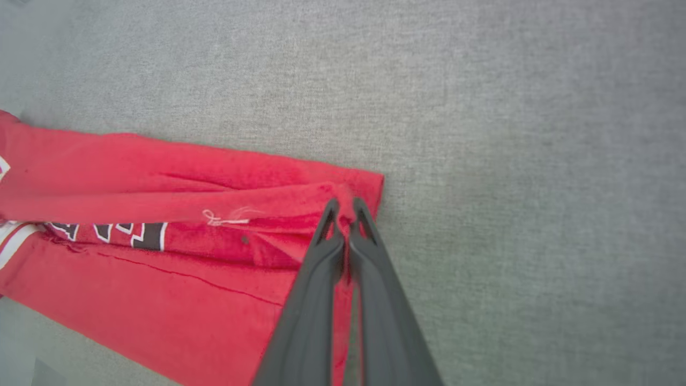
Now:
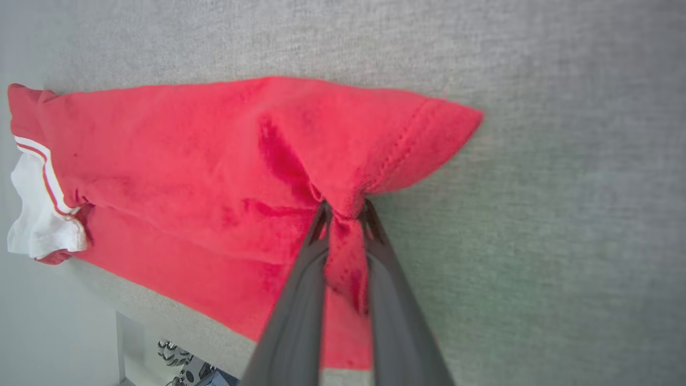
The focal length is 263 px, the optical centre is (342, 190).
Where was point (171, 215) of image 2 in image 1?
[123, 265]
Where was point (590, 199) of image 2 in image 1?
[456, 274]
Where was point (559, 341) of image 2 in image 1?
out of view
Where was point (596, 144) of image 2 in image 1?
[458, 234]
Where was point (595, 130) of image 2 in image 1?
[457, 223]
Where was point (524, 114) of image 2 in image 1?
[411, 208]
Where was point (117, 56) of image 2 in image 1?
[97, 114]
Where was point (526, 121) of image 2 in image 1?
[412, 214]
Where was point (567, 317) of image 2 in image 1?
[447, 370]
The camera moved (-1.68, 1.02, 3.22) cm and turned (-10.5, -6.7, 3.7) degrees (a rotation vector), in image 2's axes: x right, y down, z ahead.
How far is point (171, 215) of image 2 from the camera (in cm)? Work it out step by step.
Same point in image 1: (123, 265)
Lens distortion: too large to triangulate
Depth ~ 16.4 cm
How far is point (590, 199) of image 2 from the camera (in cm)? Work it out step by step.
Same point in image 1: (456, 274)
Lens distortion: too large to triangulate
Depth ~ 8.9 cm
